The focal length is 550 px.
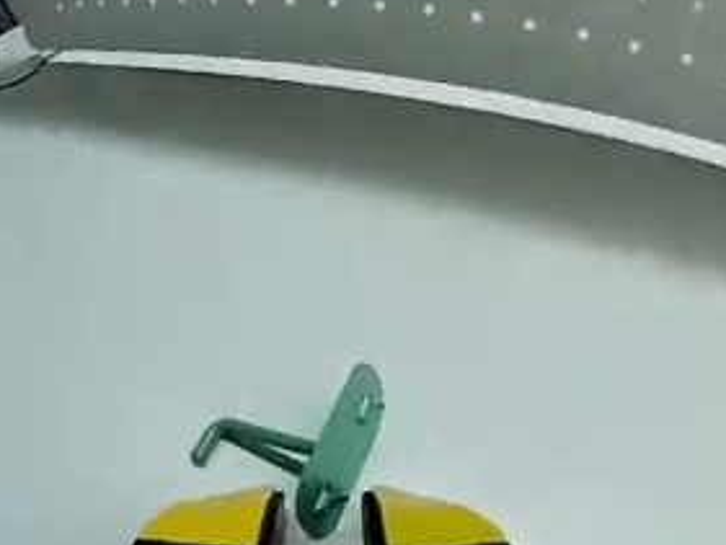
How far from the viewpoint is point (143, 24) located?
1.029ft

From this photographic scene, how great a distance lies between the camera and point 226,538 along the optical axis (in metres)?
0.079

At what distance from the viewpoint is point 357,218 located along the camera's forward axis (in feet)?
0.680

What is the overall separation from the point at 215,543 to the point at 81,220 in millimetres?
180

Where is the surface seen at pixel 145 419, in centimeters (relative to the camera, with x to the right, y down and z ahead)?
(-6.1, 4.3, 14.3)

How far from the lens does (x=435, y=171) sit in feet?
0.750

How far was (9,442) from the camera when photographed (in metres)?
0.133

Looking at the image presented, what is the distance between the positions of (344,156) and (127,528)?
0.577ft

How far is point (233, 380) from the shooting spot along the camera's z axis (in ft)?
0.502

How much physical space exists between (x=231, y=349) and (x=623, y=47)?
212 millimetres

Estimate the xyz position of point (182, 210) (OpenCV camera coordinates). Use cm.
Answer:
(-7.4, -2.5, 21.4)

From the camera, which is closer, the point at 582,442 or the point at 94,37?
the point at 582,442

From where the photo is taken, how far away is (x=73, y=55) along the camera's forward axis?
37.6 centimetres

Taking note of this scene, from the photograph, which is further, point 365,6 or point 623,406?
point 365,6

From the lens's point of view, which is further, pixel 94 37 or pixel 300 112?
pixel 94 37

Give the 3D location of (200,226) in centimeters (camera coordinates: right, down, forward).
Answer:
(-6.3, -1.8, 20.6)

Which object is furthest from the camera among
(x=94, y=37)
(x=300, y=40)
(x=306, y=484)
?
(x=94, y=37)

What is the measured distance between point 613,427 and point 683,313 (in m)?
0.056

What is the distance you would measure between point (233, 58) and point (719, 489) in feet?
1.052

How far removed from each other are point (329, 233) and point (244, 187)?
0.050 metres

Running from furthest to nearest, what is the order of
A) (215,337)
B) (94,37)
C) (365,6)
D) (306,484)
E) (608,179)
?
1. (94,37)
2. (365,6)
3. (608,179)
4. (215,337)
5. (306,484)

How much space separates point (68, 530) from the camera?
116 mm

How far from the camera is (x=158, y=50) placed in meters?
0.326
